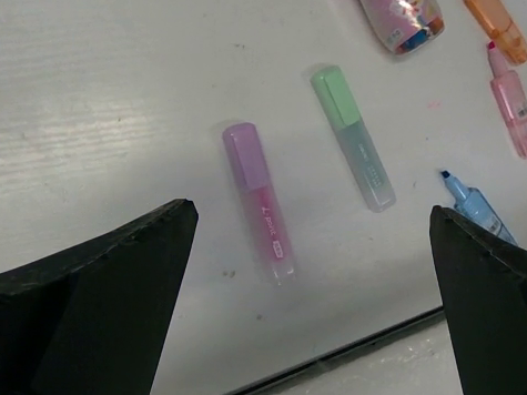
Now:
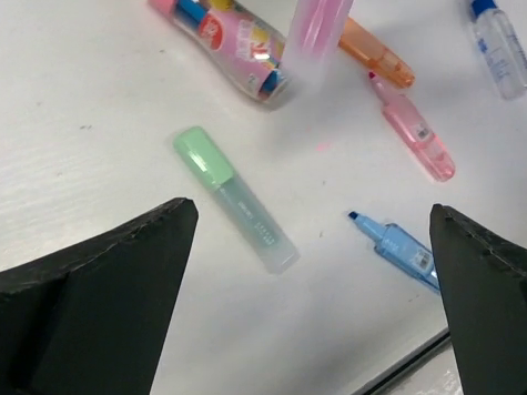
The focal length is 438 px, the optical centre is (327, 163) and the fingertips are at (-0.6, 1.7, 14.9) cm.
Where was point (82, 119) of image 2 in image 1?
[238, 37]
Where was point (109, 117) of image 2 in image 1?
[260, 40]
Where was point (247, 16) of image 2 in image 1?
out of view
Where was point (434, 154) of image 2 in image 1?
[525, 133]
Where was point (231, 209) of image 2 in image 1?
[350, 148]
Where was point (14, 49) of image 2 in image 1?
out of view
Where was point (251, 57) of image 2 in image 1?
[403, 13]
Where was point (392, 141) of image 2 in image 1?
[492, 112]
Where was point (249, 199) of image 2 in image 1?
[367, 143]
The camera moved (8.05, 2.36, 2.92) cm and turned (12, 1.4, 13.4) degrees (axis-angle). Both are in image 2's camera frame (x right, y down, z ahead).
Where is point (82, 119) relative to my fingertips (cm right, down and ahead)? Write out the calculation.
Match in image 1: (238, 37)
Lens distortion: small
Without the rotation = (238, 37) rotated by (-12, -1.4, -13.4) degrees = (214, 155)
Shift in x = 214 - 82 = 132 px
Pixels from centre = 214 - 327 = -113 px
Depth = (focal length * move right - pixels from centre * move ahead) / shift = (438 * 8.05 - (-113) * 2.92) / 132 = (3525.9 - (-329.96)) / 132 = 3855.86 / 132 = 29.2 cm
Right of the camera: about -16.5 cm
Down from the camera: about -3.0 cm
Offset = (right, down, depth) - fingertips = (-16.5, -3.0, 29.2) - (-0.6, 1.7, 14.9) = (-15.9, -4.7, 14.3) cm
Between the fingers? no
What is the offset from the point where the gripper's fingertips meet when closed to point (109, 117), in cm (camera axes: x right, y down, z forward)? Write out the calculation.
Match in image 1: (260, 40)
Lens distortion: small
Without the rotation = (260, 40) rotated by (-12, -1.4, -13.4) degrees = (236, 153)
Shift in x = 236 - 109 = 127 px
Pixels from centre = 236 - 327 = -91 px
Depth = (focal length * move right - pixels from centre * move ahead) / shift = (438 * 8.05 - (-91) * 2.92) / 127 = (3525.9 - (-265.72)) / 127 = 3791.62 / 127 = 29.9 cm
Right of the camera: about -15.1 cm
Down from the camera: about -3.2 cm
Offset = (right, down, depth) - fingertips = (-15.1, -3.2, 29.9) - (-0.6, 1.7, 14.9) = (-14.5, -4.9, 15.0) cm
Between the fingers? no
